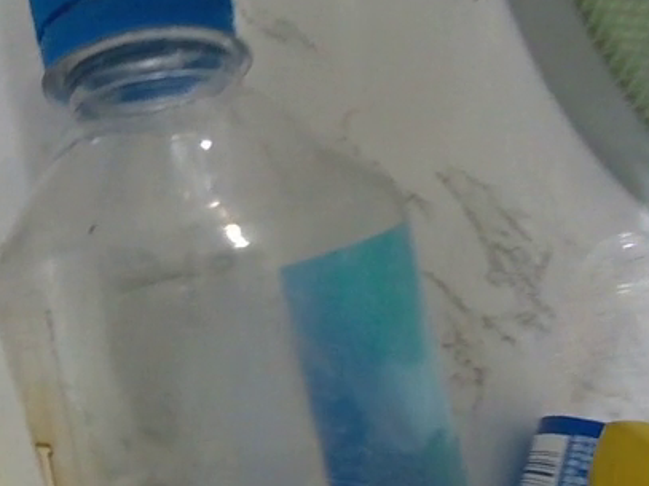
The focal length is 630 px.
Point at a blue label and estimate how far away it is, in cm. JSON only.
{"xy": [364, 343], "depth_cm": 13.0}
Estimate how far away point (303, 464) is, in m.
0.123
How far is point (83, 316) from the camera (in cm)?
11.2
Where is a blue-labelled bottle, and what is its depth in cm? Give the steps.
Pixel: (222, 351)
Endpoints: (2, 334), (409, 238)
Size in pixels = sqrt((409 - 2)^2 + (334 - 238)^2) = 418 px
True size ≈ 8.5 cm
Distance = focal length * true size / size in pixels = 630 * 8.5 / 418 = 12.8 cm
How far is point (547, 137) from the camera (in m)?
0.160
